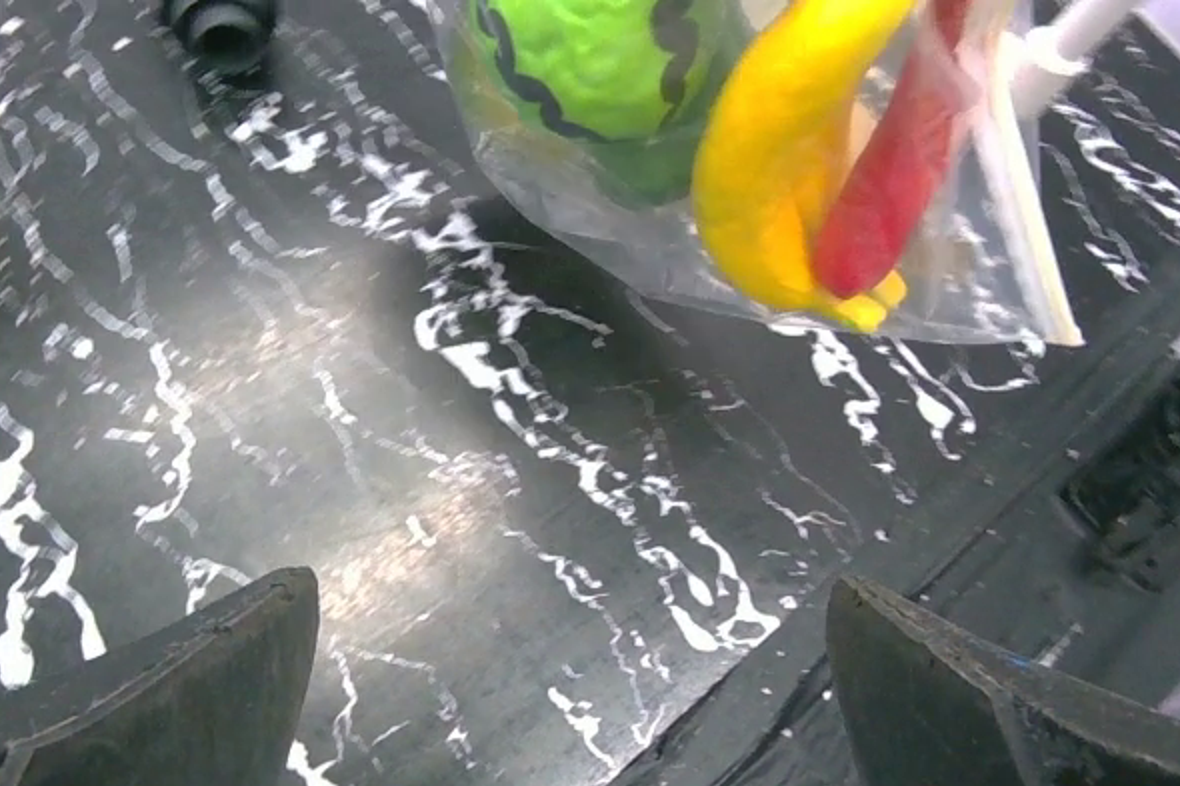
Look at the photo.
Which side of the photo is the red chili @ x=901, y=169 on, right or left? right
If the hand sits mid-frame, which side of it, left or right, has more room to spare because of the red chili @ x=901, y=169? left
